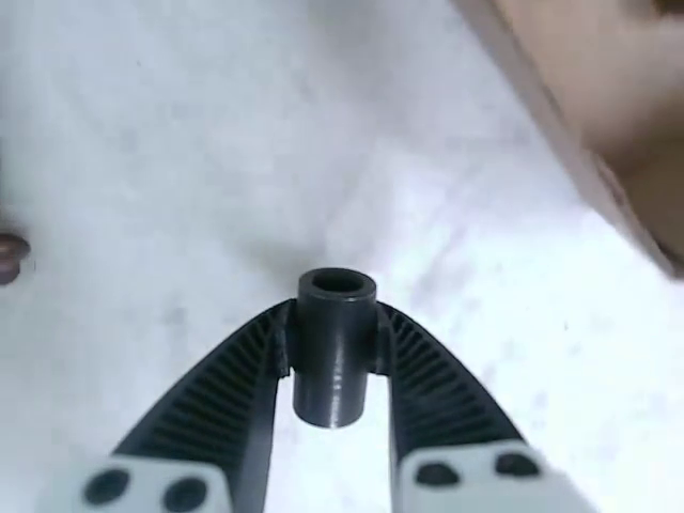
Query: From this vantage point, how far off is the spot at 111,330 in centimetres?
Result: approx. 16.8 cm
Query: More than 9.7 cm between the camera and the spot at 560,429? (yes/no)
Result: yes
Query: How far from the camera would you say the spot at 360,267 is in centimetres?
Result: approx. 15.9 cm
